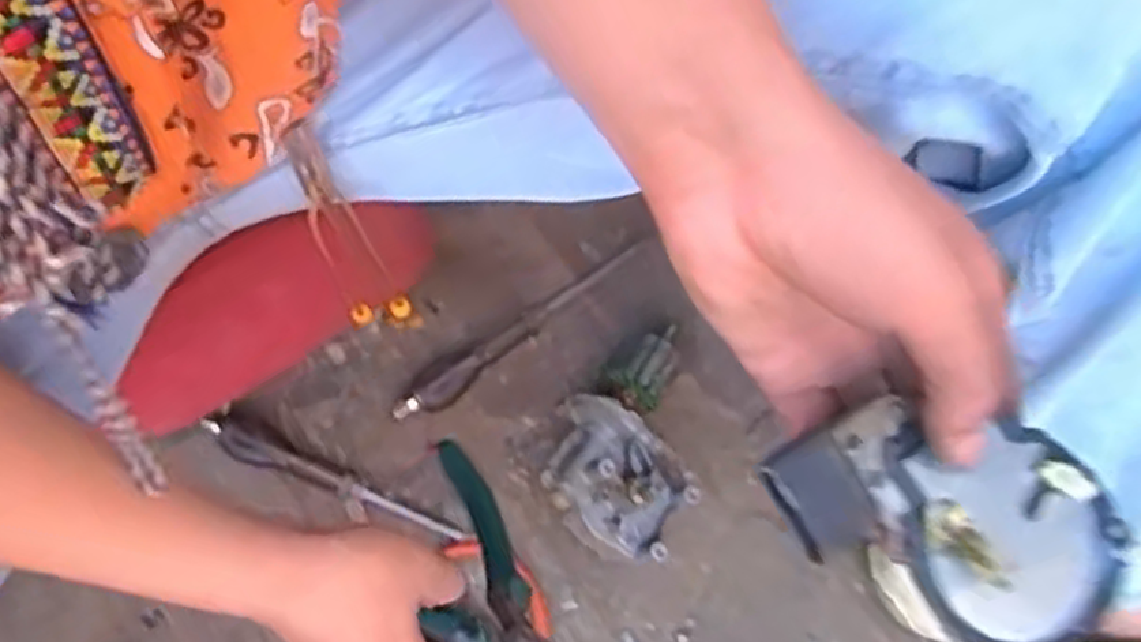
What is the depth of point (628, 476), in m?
0.632
